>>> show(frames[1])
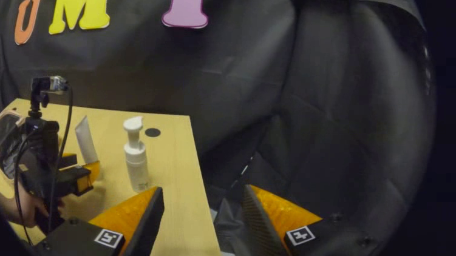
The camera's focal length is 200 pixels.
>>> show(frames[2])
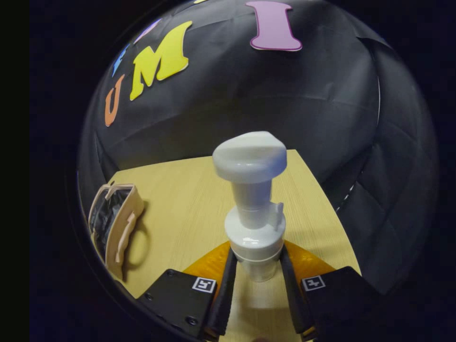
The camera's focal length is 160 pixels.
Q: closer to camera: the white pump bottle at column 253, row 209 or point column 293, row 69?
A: the white pump bottle at column 253, row 209
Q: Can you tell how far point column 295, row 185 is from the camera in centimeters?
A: around 38.1cm
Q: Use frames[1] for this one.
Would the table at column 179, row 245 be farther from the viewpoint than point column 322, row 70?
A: no
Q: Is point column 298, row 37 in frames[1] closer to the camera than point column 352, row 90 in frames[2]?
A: no
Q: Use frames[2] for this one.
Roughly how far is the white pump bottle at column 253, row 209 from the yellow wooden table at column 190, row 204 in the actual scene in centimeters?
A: around 33.0cm
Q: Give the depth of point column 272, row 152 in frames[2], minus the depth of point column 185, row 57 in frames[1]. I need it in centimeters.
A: -65.2cm
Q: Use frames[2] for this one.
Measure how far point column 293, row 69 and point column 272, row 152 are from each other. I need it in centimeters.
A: around 59.3cm
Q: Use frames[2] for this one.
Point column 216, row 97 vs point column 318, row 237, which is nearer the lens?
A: point column 318, row 237
